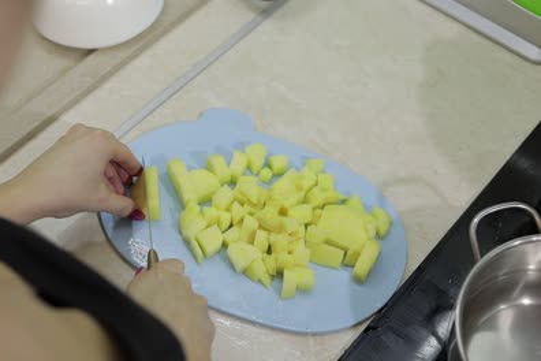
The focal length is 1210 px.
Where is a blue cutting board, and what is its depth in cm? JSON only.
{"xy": [217, 268], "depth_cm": 129.5}
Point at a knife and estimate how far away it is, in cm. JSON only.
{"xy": [152, 250], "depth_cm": 124.2}
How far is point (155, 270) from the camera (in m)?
1.201
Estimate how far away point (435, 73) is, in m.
1.469
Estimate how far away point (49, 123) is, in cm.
141.6
